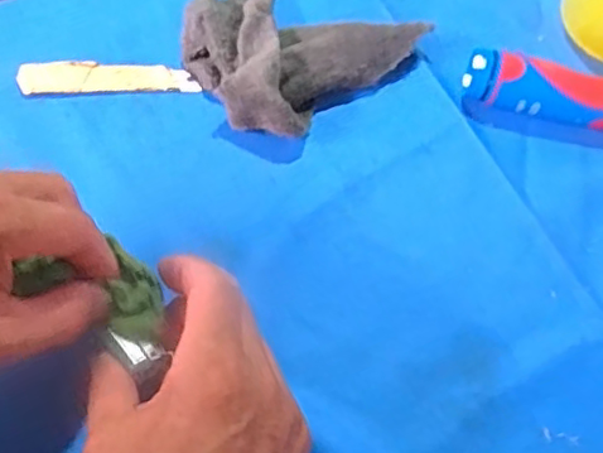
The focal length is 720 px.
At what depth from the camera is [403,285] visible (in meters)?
0.397

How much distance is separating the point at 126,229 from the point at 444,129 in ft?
0.674

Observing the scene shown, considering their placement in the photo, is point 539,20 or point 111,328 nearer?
point 111,328

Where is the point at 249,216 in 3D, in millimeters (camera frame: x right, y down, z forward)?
(-31, -5, 406)

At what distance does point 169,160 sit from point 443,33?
0.213 m

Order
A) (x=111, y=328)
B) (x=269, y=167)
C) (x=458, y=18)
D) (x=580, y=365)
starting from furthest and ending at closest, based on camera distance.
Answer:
(x=458, y=18)
(x=269, y=167)
(x=580, y=365)
(x=111, y=328)

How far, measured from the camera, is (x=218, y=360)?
0.912ft

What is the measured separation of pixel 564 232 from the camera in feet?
1.414

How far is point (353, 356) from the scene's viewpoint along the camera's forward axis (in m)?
0.368

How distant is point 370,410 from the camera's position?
1.158ft

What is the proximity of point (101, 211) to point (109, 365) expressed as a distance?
10.8 cm

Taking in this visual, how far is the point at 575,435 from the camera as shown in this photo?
35.9 centimetres

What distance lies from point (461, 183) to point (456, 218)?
0.026 m

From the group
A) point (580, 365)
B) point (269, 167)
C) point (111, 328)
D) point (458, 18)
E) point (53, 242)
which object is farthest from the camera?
point (458, 18)

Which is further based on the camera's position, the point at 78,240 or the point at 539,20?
the point at 539,20

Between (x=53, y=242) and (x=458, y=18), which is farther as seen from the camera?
(x=458, y=18)

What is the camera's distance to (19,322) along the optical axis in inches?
11.09

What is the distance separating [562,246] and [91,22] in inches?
12.91

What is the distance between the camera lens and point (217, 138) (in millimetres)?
436

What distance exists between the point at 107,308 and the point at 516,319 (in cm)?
21.6

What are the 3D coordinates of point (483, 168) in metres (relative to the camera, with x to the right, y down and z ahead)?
(0.108, -0.034, 0.449)

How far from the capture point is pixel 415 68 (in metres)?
0.484

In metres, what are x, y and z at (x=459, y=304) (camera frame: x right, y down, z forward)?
(0.084, 0.043, 0.395)
